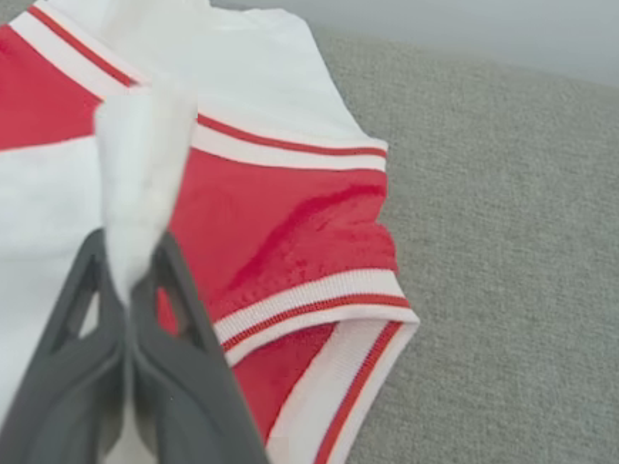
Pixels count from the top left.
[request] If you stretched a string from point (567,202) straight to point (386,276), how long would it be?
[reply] 11.0 cm.
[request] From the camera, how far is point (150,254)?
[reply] 9.6 cm.
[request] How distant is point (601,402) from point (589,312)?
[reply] 3.4 cm.
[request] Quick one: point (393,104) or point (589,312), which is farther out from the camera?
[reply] Point (393,104).
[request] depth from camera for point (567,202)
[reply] 29.7 cm.
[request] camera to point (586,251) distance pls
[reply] 28.3 cm.
